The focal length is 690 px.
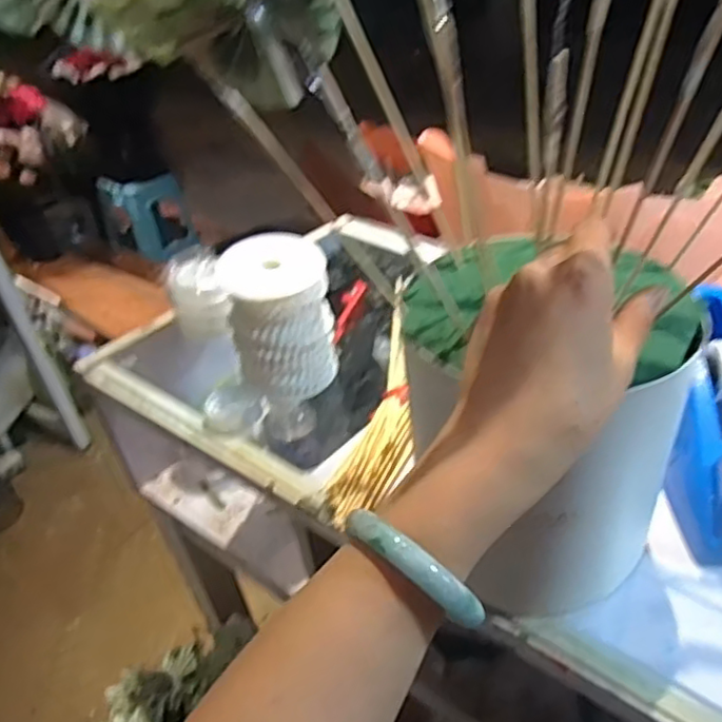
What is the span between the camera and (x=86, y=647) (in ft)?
4.273

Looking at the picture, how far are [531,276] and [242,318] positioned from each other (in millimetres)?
372

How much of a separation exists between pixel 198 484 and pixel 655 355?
0.588 m

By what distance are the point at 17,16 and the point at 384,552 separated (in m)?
0.271

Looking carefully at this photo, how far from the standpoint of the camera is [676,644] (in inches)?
15.89

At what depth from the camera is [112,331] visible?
233.5 centimetres

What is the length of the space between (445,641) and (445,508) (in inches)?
14.70

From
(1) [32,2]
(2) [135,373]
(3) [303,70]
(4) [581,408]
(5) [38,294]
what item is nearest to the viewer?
(4) [581,408]

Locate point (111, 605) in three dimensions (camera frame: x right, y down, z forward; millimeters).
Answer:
(-479, 482, 1359)

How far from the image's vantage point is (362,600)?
0.840ft

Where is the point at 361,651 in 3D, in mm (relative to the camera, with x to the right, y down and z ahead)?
(0, 110, 250)

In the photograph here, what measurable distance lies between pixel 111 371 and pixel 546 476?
0.543m

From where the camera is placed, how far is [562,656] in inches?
16.12

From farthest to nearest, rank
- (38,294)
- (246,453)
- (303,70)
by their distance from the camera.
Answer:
(38,294), (246,453), (303,70)

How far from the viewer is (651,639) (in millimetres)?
409

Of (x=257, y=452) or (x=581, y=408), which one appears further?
(x=257, y=452)

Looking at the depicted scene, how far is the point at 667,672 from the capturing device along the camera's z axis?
39.0cm

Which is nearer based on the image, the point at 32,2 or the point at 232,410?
the point at 32,2

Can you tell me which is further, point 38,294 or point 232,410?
point 38,294

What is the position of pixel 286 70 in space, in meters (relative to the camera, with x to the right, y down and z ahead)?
(-0.027, -0.111, 0.294)

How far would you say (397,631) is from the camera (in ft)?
0.832

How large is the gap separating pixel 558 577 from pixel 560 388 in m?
0.212

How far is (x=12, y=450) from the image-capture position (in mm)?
1749
